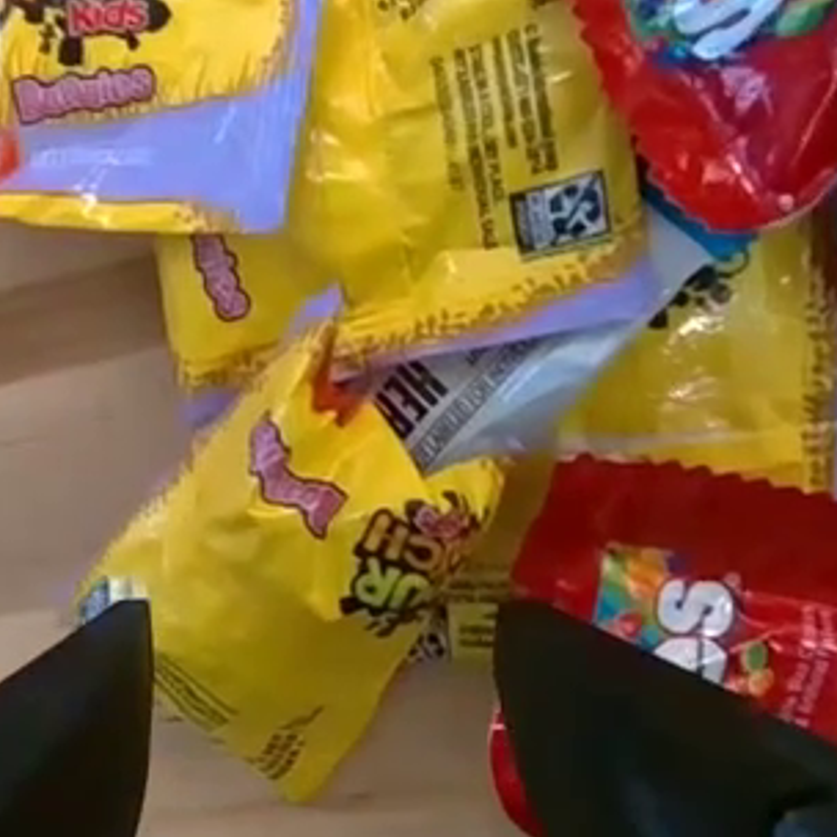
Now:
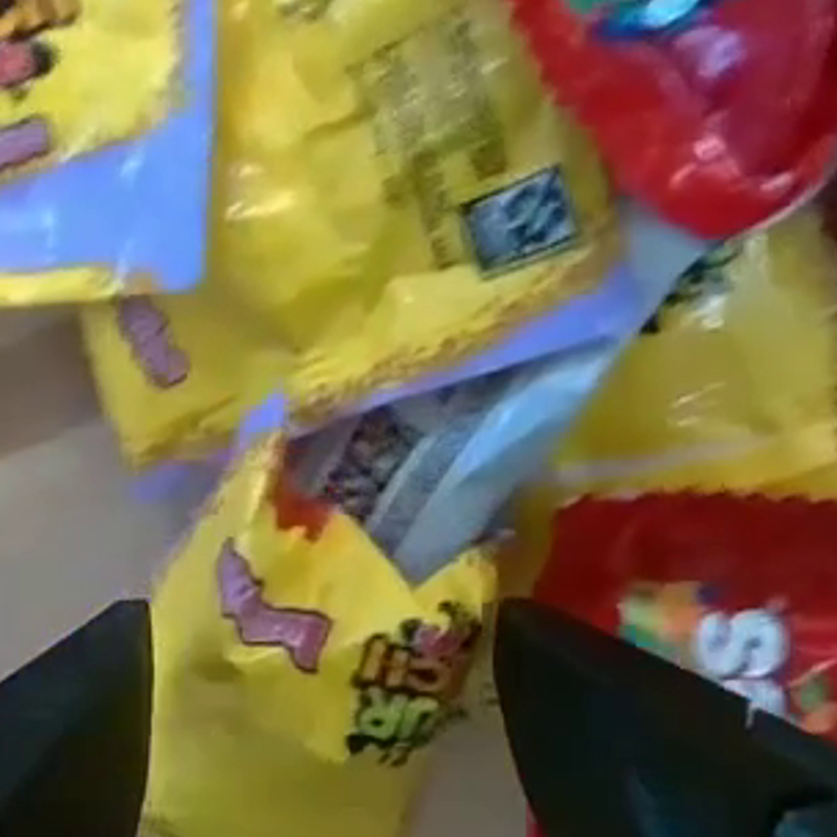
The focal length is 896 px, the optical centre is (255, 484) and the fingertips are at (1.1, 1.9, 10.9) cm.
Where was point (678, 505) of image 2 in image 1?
[661, 476]
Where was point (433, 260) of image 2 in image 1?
[482, 238]
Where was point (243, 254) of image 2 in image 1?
[315, 212]
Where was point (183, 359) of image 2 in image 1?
[246, 298]
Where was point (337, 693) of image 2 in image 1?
[339, 558]
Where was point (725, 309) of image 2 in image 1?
[723, 317]
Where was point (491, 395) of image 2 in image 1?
[514, 360]
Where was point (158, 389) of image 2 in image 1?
[220, 321]
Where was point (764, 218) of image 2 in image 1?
[769, 232]
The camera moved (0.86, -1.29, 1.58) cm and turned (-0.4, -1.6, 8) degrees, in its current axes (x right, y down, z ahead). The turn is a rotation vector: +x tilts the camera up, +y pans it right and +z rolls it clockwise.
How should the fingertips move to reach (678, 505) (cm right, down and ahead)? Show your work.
In image 1: (661, 476)
Lens distortion: small
Without the rotation = (661, 476) rotated by (0.4, 1.6, -8) degrees = (686, 411)
Shift in y = 411 − 505 = -94 px
Pixels from centre = 411 − 484 = -73 px
Depth = (focal length × move down − pixels from centre × move ahead) / shift = (896 × (-1.29) − (-73) × 1.58) / (-94) = (-1155.84 − (-115.34)) / (-94) = -1040.5 / (-94) = 11.1 cm
Right of the camera = (x − centre x) × depth / focal length = (678 − 255) × 11.1 / 896 = 5.2 cm
Down from the camera = (y − centre y) × depth / focal length = (505 − 484) × 11.1 / 896 = 0.3 cm
Offset = (right, down, depth) − fingertips = (5.2, 0.3, 11.1) − (1.1, 1.9, 10.9) = (4.1, -1.6, 0.2) cm
If I closed now, would that point be between the fingertips? maybe
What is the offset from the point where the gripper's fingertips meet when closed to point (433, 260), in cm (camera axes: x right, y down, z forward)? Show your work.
In image 1: (482, 238)
Lens distortion: small
Without the rotation = (482, 238) rotated by (0.4, 1.6, -8) degrees = (472, 198)
Shift in y = 198 − 260 = -62 px
Pixels from centre = 198 − 484 = -286 px
Depth = (focal length × move down − pixels from centre × move ahead) / shift = (896 × (-1.29) − (-286) × 1.58) / (-62) = (-1155.84 − (-451.88)) / (-62) = -703.96 / (-62) = 11.4 cm
Right of the camera = (x − centre x) × depth / focal length = (433 − 255) × 11.4 / 896 = 2.3 cm
Down from the camera = (y − centre y) × depth / focal length = (260 − 484) × 11.4 / 896 = -2.9 cm
Offset = (right, down, depth) − fingertips = (2.3, -2.9, 11.4) − (1.1, 1.9, 10.9) = (1.2, -4.8, 0.5) cm
If I closed now, would that point be between the fingertips? no
